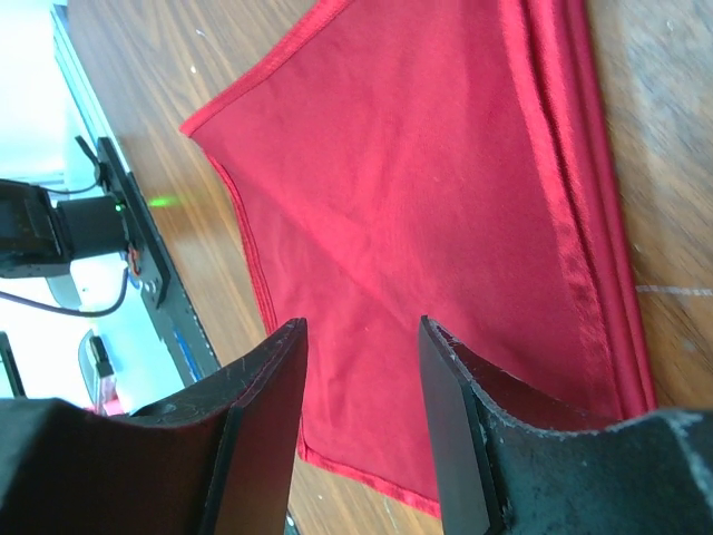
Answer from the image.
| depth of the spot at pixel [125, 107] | 43.2 centimetres |
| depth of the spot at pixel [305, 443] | 29.0 centimetres |
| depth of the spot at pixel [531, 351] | 15.0 centimetres |
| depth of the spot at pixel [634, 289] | 12.3 centimetres |
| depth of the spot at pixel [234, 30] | 25.0 centimetres |
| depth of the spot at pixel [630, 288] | 12.2 centimetres |
